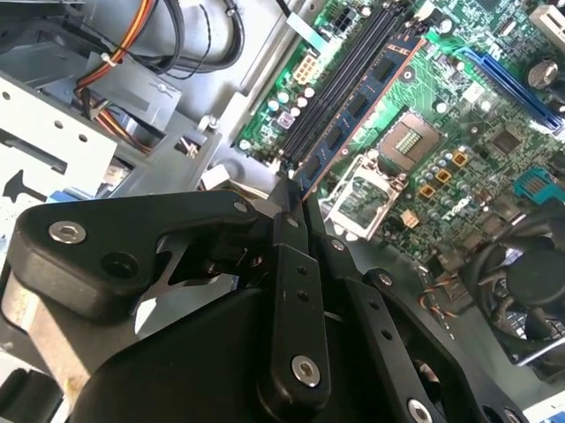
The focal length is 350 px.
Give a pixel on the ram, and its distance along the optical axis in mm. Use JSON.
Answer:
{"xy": [362, 106], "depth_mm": 149}

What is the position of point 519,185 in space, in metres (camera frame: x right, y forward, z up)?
(0.209, 0.304, 0.022)

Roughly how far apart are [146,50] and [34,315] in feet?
0.848

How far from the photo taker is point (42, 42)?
8.39 inches

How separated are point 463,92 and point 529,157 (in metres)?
0.088

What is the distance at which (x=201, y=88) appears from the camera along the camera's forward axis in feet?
0.940

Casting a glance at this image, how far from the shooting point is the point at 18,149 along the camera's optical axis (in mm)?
147

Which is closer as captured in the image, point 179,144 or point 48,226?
point 48,226

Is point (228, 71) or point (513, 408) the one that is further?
point (228, 71)

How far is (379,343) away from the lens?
0.076 metres

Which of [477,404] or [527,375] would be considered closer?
[477,404]

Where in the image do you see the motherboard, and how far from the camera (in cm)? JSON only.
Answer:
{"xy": [477, 106], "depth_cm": 27.5}

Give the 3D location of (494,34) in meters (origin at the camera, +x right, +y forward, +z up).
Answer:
(0.154, 0.249, 0.127)

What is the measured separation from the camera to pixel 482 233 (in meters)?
0.335

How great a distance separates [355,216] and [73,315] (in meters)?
0.278

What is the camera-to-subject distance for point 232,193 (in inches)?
4.57

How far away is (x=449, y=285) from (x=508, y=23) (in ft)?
0.707

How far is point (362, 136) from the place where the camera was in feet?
0.951

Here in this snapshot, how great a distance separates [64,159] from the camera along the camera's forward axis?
148mm
